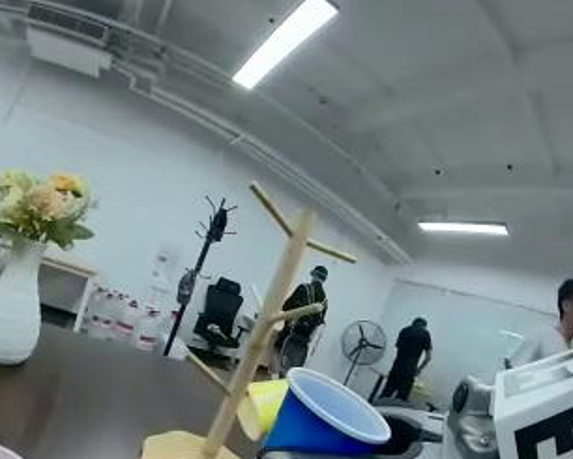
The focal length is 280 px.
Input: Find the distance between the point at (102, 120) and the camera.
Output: 9.4 feet
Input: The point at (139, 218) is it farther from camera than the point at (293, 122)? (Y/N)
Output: N
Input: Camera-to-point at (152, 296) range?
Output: 9.4 feet
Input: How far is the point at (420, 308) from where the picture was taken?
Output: 15.3 feet
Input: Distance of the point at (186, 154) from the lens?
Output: 11.2 feet
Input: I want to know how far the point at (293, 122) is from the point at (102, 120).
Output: 8.0 feet
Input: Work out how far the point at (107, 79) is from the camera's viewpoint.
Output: 9.7 feet
